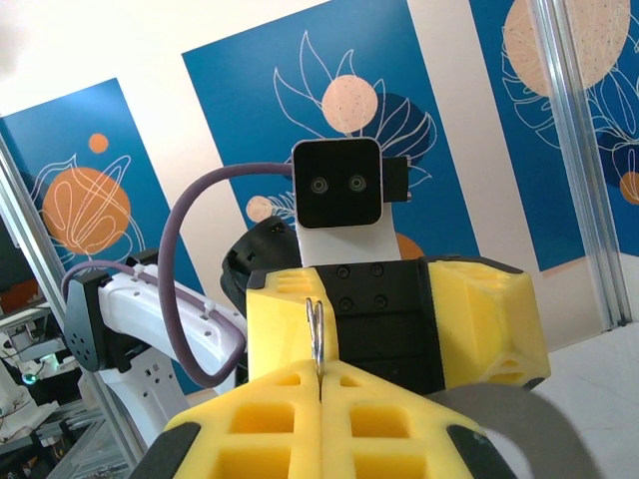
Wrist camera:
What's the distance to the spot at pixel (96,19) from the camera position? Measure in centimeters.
67.5 cm
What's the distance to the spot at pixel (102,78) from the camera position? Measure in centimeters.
69.0 cm
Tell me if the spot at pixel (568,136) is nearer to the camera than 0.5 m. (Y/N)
N
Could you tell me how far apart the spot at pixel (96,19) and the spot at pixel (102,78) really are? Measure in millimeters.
98 mm
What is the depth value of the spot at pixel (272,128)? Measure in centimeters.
72.0 cm
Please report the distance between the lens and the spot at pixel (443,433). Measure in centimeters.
6.2 cm
